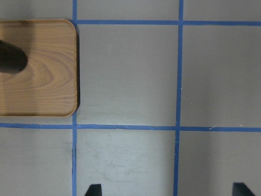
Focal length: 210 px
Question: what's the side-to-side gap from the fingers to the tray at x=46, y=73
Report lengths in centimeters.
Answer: left by 24.9

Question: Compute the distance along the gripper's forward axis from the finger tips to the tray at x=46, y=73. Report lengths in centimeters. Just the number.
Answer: 34.4

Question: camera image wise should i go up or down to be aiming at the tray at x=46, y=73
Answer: up

